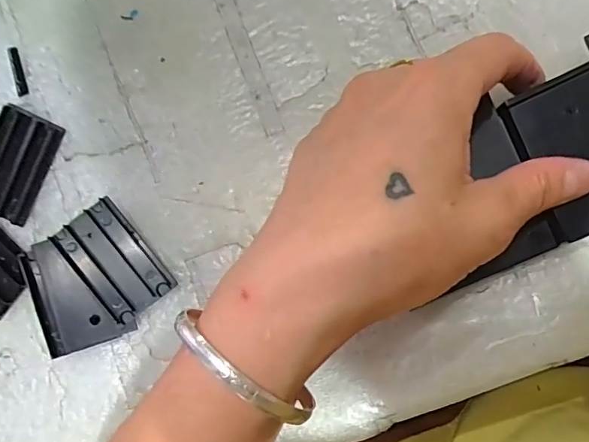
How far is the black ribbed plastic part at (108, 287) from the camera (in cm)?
24.0
